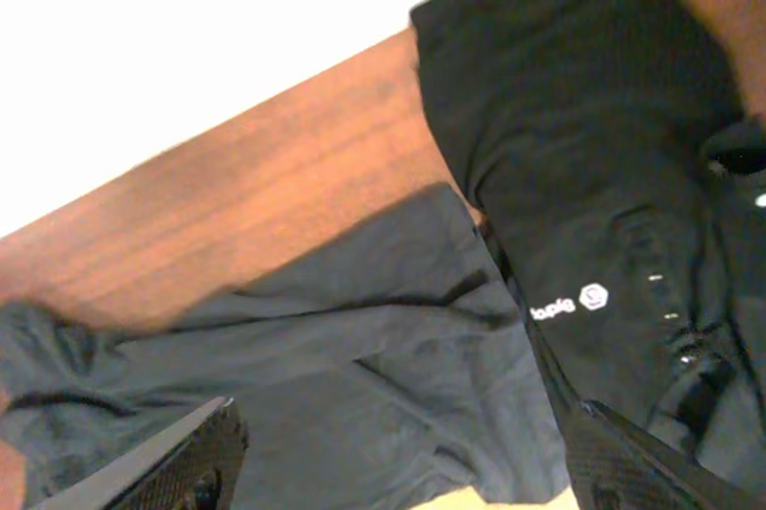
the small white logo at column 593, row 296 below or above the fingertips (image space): Above.
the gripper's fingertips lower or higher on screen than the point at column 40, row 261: Lower.
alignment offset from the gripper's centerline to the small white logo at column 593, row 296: Right 17.5 cm and down 14.4 cm.
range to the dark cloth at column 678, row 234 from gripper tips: 41.3 cm.
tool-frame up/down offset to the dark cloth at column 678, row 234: Down 8.7 cm.
